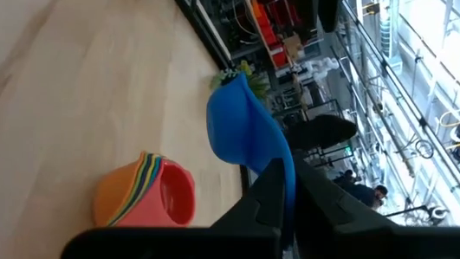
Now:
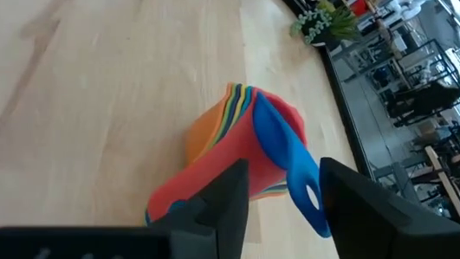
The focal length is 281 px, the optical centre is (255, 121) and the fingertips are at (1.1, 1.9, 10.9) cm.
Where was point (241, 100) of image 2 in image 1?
[151, 167]
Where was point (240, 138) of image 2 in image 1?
[148, 207]
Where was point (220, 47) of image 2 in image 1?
[145, 99]
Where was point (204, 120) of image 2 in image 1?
[118, 176]
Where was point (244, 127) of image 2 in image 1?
[153, 197]
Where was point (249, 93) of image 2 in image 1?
[158, 163]
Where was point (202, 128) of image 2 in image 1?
[116, 185]
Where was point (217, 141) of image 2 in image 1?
[127, 207]
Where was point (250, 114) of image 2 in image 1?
[158, 184]
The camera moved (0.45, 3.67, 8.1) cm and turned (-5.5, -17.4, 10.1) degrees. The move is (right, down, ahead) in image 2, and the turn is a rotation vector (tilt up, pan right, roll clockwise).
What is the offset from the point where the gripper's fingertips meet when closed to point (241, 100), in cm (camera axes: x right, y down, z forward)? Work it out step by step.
In image 1: (151, 167)
Lens distortion: small
Without the rotation = (151, 167) rotated by (5.5, 17.4, -10.1) degrees = (248, 147)
Disparity in y = 147 − 100 = 47 px
Pixels from centre = 147 − 121 = 26 px
Depth = (focal length × move down − pixels from centre × move ahead) ÷ disparity = (281 × 3.67 − 26 × 8.1) ÷ 47 = (1031.27 − 210.6) ÷ 47 = 820.67 ÷ 47 = 17.5 cm
Right of the camera = (x − centre x) × depth ÷ focal length = (241 − 255) × 17.5 ÷ 281 = -0.9 cm
Down from the camera = (y − centre y) × depth ÷ focal length = (100 − 121) × 17.5 ÷ 281 = -1.3 cm
From the fingertips = (right, down, depth) − fingertips = (-0.9, -1.3, 17.5) − (1.1, 1.9, 10.9) = (-2.0, -3.2, 6.6) cm
Between the fingers? no
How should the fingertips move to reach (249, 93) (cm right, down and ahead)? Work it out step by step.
In image 1: (158, 163)
Lens distortion: small
Without the rotation = (158, 163) rotated by (5.5, 17.4, -10.1) degrees = (253, 142)
Disparity in y = 142 − 93 = 49 px
Pixels from centre = 142 − 121 = 21 px
Depth = (focal length × move down − pixels from centre × move ahead) ÷ disparity = (281 × 3.67 − 21 × 8.1) ÷ 49 = (1031.27 − 170.1) ÷ 49 = 861.17 ÷ 49 = 17.6 cm
Right of the camera = (x − centre x) × depth ÷ focal length = (249 − 255) × 17.6 ÷ 281 = -0.4 cm
Down from the camera = (y − centre y) × depth ÷ focal length = (93 − 121) × 17.6 ÷ 281 = -1.8 cm
From the fingertips = (right, down, depth) − fingertips = (-0.4, -1.8, 17.6) − (1.1, 1.9, 10.9) = (-1.5, -3.7, 6.7) cm
Between the fingers? no
